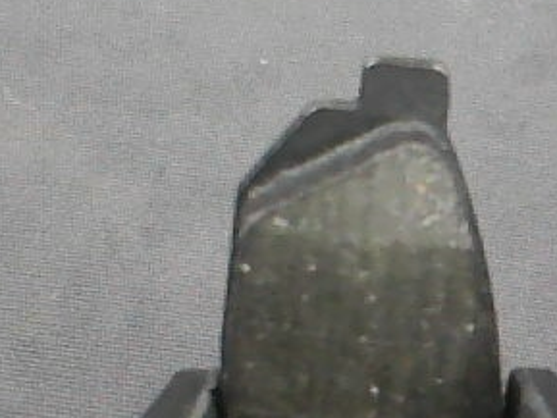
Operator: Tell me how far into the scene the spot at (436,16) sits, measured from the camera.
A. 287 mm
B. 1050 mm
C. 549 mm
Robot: C. 549 mm
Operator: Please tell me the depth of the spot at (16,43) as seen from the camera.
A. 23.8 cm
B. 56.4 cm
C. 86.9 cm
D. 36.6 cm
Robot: B. 56.4 cm
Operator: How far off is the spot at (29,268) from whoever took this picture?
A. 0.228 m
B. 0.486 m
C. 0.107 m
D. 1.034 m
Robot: B. 0.486 m
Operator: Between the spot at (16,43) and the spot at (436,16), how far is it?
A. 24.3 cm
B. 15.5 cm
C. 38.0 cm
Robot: A. 24.3 cm
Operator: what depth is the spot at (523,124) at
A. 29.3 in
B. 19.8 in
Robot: B. 19.8 in
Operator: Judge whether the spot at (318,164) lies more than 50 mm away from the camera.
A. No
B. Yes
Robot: B. Yes
